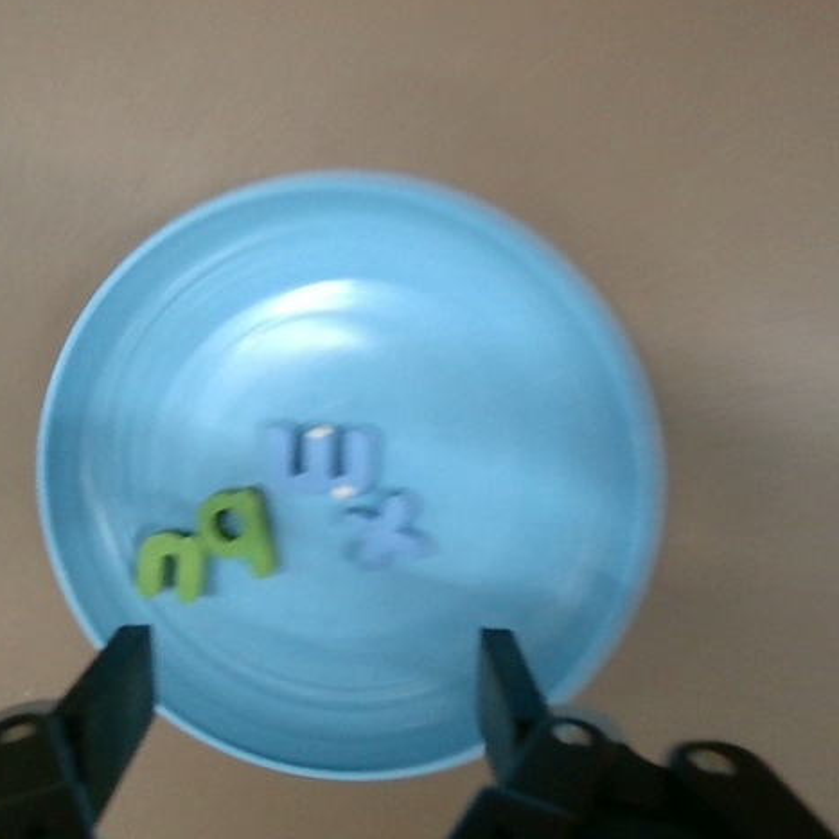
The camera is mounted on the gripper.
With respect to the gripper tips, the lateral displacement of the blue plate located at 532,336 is 7 cm to the right.
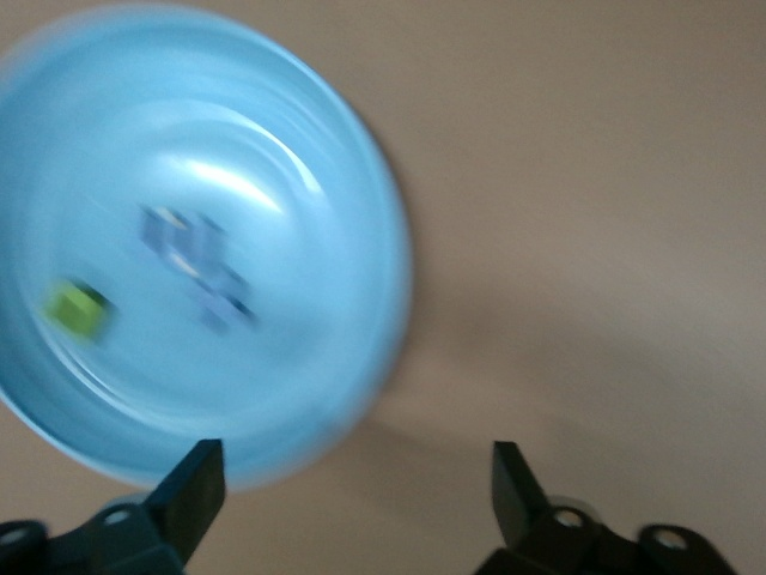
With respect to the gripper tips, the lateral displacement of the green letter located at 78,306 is 13 cm to the left.
